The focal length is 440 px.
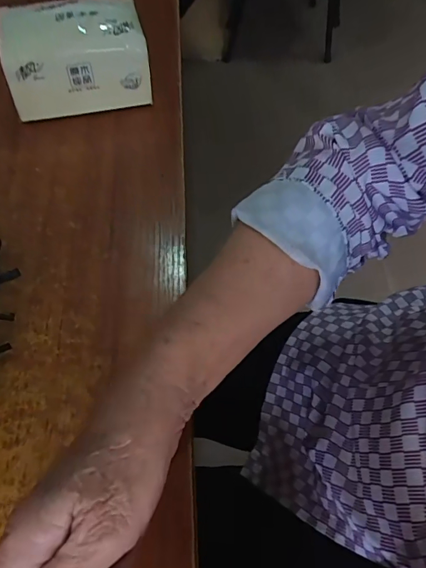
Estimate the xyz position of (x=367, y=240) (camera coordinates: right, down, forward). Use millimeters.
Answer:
(101, -28, 296)

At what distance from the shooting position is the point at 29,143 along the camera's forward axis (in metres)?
0.434

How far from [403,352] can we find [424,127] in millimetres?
177

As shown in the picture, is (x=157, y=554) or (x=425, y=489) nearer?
(x=157, y=554)

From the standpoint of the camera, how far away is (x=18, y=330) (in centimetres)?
32.5

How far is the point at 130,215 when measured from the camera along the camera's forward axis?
396 millimetres

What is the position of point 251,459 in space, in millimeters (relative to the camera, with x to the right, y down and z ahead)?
(39, 181, 445)

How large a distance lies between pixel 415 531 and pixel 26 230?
0.369m

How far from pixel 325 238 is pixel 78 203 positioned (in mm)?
231

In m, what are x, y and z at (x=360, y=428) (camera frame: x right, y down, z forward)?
(0.112, 0.110, 0.335)

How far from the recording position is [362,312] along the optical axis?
456mm

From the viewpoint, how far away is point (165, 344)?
0.221 m

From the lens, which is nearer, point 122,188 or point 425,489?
point 425,489

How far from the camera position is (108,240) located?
0.375m

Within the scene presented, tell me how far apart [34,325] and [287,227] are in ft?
0.662

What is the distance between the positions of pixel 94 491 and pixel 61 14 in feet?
1.359

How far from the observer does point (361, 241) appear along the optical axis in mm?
294

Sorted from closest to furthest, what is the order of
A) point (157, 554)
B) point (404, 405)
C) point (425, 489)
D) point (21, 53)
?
point (157, 554), point (425, 489), point (404, 405), point (21, 53)

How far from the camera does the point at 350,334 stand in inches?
16.79

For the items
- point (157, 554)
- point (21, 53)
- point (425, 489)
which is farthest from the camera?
point (21, 53)

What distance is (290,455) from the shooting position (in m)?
0.420

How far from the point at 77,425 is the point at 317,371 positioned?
226 millimetres
